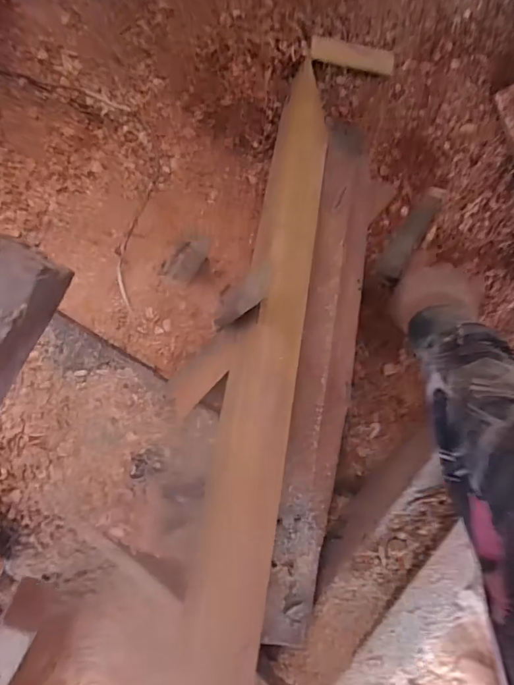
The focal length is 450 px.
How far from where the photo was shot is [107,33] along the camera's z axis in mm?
606

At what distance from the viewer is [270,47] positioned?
0.630 m

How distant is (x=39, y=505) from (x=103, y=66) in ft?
1.809

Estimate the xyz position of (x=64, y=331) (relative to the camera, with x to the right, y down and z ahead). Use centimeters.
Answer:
(-18.8, -1.1, 44.2)

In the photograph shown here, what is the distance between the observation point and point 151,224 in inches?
22.01

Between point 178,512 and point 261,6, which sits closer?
point 178,512

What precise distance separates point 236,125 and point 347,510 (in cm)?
54.4

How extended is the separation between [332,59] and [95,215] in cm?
40.6

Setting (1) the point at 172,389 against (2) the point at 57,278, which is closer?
(2) the point at 57,278

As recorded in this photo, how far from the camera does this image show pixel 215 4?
0.644 meters

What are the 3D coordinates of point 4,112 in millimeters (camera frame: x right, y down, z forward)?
(-292, -265, 521)

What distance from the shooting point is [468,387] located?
0.341 m

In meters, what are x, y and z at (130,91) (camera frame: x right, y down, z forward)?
(-0.174, -0.344, 0.618)

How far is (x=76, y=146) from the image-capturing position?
0.569 meters

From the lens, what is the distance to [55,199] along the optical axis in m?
0.551

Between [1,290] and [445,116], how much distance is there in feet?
2.268

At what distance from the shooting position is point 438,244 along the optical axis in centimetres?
71.7

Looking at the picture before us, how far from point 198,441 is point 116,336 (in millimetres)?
144

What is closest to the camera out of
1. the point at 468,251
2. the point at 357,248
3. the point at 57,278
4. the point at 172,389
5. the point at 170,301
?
the point at 57,278

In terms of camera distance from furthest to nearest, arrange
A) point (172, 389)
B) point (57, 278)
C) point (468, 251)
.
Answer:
point (468, 251)
point (172, 389)
point (57, 278)

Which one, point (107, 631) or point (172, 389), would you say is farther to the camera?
point (107, 631)

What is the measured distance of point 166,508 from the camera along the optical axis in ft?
1.560

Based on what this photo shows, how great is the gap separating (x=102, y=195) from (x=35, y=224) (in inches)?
3.47
